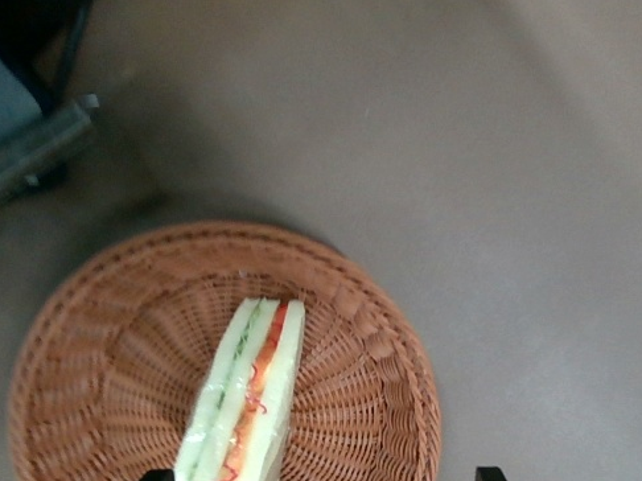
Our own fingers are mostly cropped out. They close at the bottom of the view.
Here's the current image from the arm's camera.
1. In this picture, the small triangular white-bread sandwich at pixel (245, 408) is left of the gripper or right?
Left
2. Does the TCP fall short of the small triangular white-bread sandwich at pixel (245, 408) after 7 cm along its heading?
Yep
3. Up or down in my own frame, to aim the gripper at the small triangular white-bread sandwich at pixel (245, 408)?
Down
